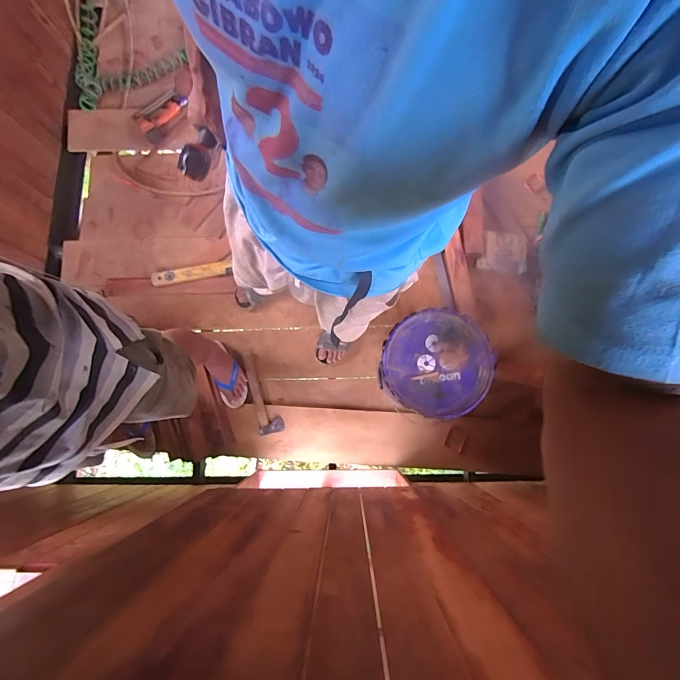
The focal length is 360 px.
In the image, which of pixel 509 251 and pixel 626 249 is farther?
pixel 509 251

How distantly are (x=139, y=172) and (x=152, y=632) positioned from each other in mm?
1678

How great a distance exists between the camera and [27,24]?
4.527 ft

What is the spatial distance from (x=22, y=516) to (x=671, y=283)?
1.41 metres

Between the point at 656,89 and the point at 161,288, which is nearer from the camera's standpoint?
the point at 656,89

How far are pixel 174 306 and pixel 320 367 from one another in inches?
25.02

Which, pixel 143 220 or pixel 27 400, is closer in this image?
pixel 27 400

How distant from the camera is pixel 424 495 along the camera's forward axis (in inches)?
32.97

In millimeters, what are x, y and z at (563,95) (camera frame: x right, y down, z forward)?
(101, -111, 163)

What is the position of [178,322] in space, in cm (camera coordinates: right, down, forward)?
(-64.3, -6.8, 142.5)

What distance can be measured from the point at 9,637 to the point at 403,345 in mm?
880

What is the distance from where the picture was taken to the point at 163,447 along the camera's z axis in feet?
4.20

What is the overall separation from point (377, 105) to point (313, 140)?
7.2cm

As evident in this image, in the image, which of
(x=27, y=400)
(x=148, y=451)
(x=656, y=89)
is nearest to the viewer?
(x=656, y=89)

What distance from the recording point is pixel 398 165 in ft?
0.80

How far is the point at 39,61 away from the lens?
1.44 m

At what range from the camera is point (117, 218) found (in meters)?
1.50

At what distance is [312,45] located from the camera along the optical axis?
0.20m

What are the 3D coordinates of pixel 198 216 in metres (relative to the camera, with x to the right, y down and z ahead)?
(-0.584, -0.510, 1.479)

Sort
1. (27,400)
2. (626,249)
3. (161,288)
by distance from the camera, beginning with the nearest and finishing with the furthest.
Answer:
(626,249), (27,400), (161,288)

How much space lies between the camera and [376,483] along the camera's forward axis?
1.24m

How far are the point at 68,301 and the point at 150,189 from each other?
1.26 metres

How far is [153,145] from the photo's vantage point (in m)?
1.50
